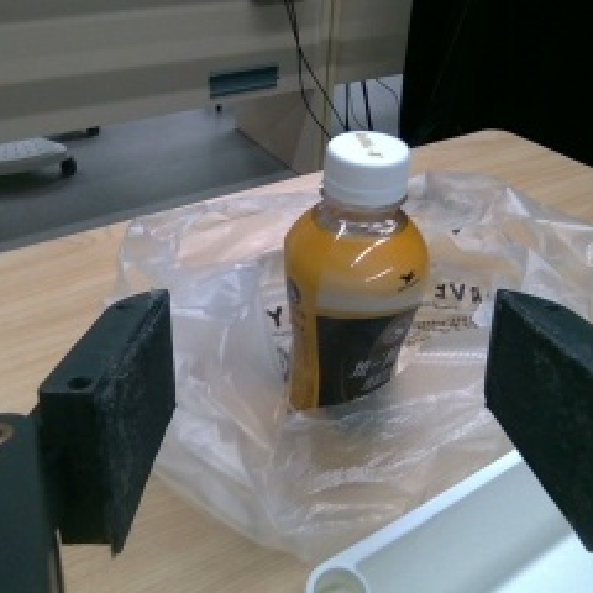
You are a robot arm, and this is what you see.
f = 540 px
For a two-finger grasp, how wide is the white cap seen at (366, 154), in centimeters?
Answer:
about 3 cm
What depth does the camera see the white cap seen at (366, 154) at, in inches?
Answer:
about 7 in
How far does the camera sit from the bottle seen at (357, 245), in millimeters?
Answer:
about 193 mm
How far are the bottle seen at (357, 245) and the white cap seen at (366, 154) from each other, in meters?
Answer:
about 0.03 m
